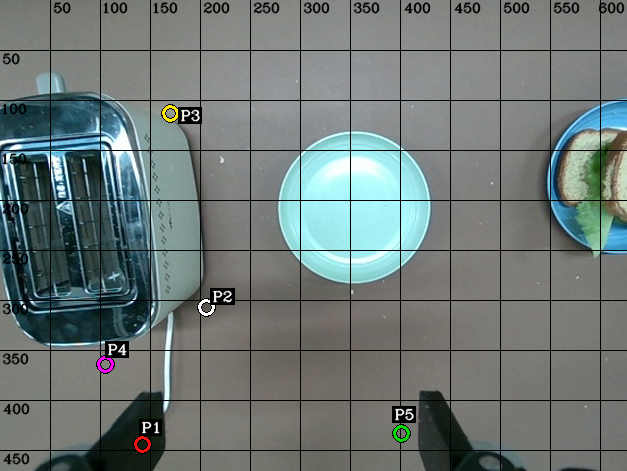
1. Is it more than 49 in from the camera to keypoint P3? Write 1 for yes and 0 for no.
0
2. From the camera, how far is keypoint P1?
5 in
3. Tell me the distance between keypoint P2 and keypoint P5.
13 in
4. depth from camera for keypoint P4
25 in
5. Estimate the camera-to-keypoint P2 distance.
24 in
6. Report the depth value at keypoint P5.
25 in
